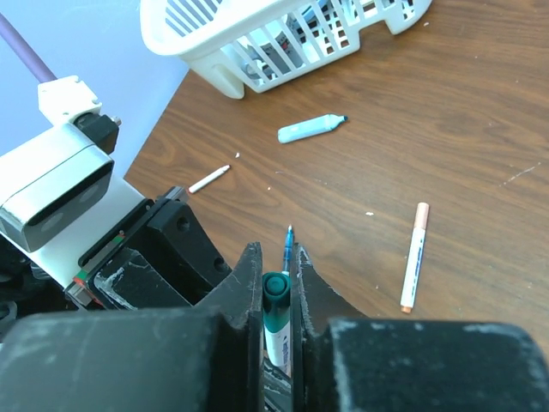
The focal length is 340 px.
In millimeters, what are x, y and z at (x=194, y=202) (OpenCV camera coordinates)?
(-141, -14, 546)

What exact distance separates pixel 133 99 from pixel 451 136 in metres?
0.55

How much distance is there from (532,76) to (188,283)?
426mm

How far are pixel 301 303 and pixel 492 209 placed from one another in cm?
34.8

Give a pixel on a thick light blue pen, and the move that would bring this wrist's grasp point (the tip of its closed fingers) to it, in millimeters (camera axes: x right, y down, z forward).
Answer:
(311, 128), offset (44, -133, 320)

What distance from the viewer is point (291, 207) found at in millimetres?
464

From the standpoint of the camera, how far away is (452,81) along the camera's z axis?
41.2cm

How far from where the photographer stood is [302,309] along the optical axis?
0.08 metres

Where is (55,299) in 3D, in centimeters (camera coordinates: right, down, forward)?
(-16.3, 6.3, 24.0)

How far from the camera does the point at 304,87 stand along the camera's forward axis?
1.676 ft

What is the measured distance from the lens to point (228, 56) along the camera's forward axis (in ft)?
1.45

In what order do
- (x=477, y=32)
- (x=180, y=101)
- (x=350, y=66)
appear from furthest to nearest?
(x=180, y=101) > (x=350, y=66) > (x=477, y=32)

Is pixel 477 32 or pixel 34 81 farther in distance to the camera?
pixel 34 81

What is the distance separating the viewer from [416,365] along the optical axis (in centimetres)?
3.1

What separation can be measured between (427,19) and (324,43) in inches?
5.53

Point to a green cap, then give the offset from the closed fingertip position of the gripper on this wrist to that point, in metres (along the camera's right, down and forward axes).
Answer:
(275,296), offset (0.000, 0.010, -0.040)

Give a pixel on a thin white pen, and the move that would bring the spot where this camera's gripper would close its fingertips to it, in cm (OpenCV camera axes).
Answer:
(208,178), offset (-11.4, -6.9, 38.8)

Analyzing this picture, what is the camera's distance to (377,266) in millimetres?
390

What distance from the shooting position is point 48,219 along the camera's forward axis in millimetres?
126

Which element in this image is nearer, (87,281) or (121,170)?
(87,281)

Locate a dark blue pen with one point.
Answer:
(287,245)
